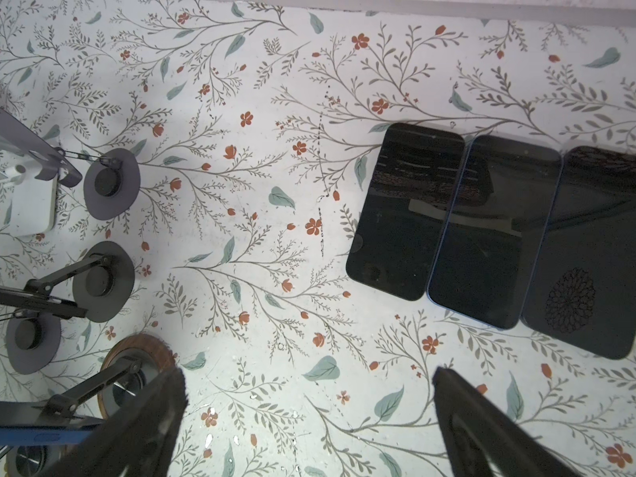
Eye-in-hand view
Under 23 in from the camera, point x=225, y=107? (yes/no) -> yes
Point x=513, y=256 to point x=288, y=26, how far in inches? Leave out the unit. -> 13.0
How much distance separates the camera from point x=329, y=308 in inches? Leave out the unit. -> 10.1
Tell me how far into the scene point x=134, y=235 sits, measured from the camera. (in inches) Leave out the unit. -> 12.1
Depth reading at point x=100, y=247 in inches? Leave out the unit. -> 12.4
